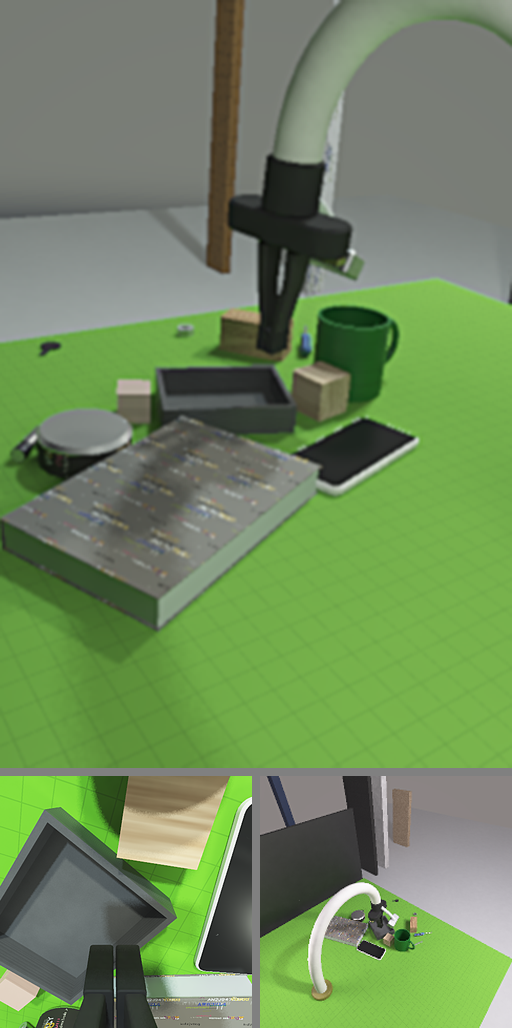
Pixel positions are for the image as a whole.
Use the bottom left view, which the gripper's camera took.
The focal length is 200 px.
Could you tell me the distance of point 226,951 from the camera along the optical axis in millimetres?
181

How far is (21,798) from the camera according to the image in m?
0.13

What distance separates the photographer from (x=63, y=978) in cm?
19.6

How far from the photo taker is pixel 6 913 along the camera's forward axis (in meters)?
0.17

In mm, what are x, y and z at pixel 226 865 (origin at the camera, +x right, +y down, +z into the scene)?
(70, -25, 145)

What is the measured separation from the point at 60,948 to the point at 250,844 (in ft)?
0.58

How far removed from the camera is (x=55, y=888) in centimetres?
16.0

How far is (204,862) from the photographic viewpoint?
6.01 inches

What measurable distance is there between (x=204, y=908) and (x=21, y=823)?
0.16 metres

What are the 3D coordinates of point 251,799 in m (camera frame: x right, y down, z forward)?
(0.076, -0.062, 0.127)

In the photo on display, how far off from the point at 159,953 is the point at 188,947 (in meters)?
0.03

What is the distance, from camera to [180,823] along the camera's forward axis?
0.325ft

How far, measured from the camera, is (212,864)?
0.502ft

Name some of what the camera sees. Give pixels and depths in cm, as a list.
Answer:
- tray (66,907): 16.9 cm
- cube (169,818): 9.8 cm
- block (14,990): 17.7 cm
- phone (245,896): 15.6 cm

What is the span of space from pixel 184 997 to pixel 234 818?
5.94 inches
